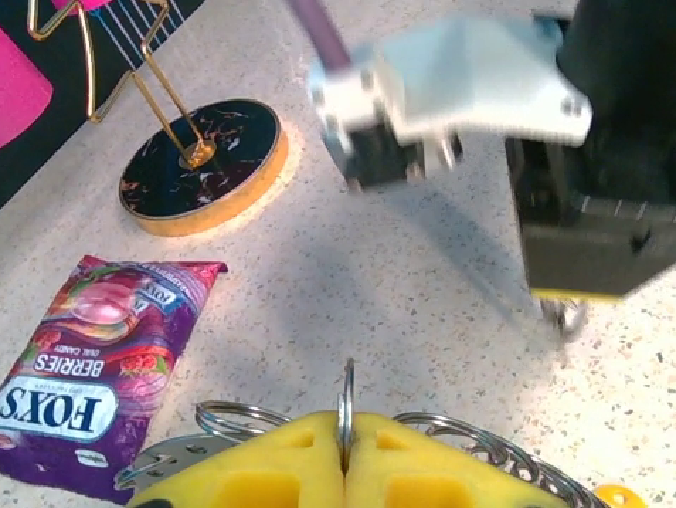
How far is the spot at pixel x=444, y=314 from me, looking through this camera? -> About 326 millimeters from the camera.
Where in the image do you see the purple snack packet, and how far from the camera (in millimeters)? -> x=99, y=363, 348 millimeters
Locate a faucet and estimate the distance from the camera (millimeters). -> This image doesn't seem to have a faucet in it.
